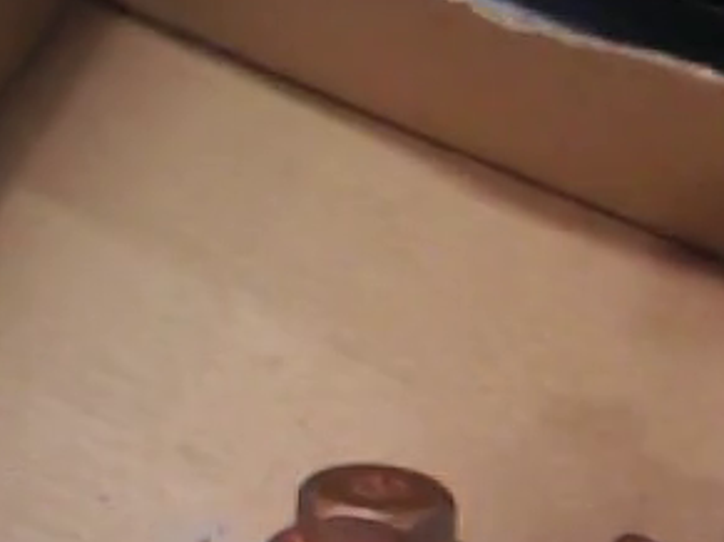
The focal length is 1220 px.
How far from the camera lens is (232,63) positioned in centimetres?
21.8

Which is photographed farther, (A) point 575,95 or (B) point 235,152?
(B) point 235,152

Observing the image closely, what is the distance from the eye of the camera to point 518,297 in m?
0.201

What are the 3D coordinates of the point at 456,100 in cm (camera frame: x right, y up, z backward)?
(1.5, 2.7, -19.9)

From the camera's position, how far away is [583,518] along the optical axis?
185mm

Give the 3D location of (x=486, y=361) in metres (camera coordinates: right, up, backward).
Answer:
(0.020, -0.014, -0.196)

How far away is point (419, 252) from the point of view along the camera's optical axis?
0.668ft

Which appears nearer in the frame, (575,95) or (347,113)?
(575,95)

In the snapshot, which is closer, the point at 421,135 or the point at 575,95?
the point at 575,95

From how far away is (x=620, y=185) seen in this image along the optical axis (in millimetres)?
199

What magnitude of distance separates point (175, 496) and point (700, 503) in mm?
80

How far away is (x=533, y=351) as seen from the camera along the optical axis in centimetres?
19.7

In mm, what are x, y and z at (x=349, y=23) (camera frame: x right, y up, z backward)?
(-2, 38, -192)

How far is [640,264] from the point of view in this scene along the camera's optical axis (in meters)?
0.203

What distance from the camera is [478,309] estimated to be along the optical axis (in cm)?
20.0

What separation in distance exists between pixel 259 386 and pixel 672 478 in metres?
0.065

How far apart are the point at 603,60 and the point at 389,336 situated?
55 mm

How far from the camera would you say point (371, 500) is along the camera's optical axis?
11.1cm

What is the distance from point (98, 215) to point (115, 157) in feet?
0.036

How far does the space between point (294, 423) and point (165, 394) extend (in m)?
0.021

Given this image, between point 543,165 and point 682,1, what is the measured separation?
0.049m
